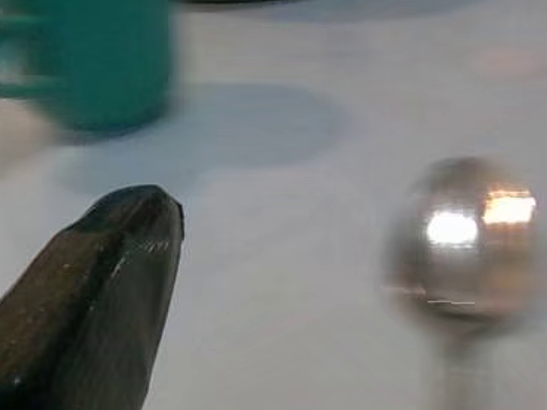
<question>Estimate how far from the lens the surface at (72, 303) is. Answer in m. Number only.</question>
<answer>0.066</answer>
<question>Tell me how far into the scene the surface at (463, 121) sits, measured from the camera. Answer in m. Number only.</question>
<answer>0.281</answer>
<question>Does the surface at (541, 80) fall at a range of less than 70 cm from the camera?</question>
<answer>Yes.</answer>
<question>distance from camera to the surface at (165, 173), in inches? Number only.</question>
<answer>9.8</answer>
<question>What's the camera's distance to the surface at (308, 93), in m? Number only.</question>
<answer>0.308</answer>
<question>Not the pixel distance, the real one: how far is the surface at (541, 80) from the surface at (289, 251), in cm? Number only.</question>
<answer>19.9</answer>
